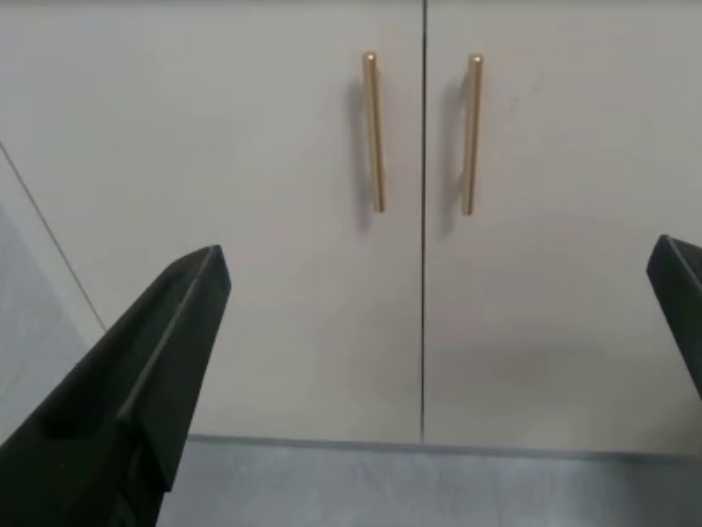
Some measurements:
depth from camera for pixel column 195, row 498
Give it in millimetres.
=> 887 millimetres
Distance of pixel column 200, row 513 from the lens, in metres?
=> 0.868 metres
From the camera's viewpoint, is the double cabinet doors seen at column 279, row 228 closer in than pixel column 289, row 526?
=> yes
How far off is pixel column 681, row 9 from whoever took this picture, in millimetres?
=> 385 millimetres
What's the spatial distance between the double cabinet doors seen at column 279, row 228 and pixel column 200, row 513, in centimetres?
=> 53.0 centimetres
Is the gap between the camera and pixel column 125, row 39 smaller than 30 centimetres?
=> no
